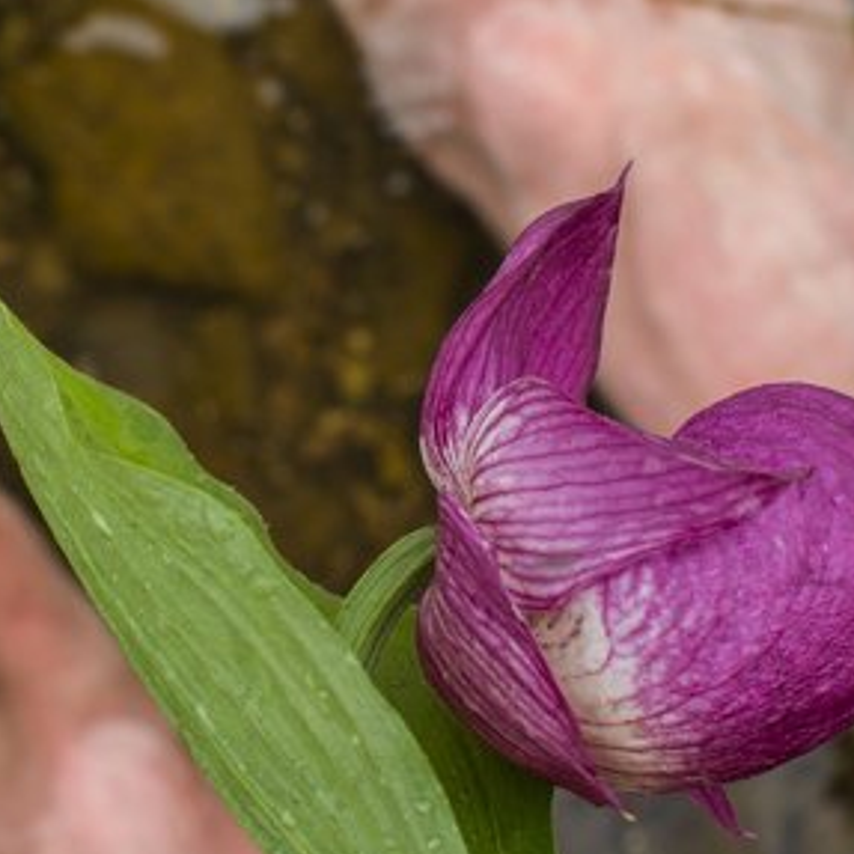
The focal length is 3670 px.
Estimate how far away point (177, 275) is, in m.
0.775
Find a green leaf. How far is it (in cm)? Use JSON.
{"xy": [236, 659], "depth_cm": 43.5}
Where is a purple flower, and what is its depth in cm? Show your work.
Position in the image: (659, 551)
Opposite edges: (444, 355), (849, 724)
Size in the image = √((849 − 444)² + (724 − 355)²) = 548 px
True size ≈ 6.0 cm
Distance = focal length × true size / size in the image = 3670 × 6.0 / 548 = 40.2 cm
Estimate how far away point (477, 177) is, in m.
0.797
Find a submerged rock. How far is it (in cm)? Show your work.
Position in the image: (153, 162)
Opposite edges: (63, 52), (260, 296)
Size in the image = √((260 − 63)² + (296 − 52)²) = 314 px
True size ≈ 6.6 cm
Distance = focal length × true size / size in the image = 3670 × 6.6 / 314 = 77.1 cm
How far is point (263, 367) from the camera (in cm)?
78.5
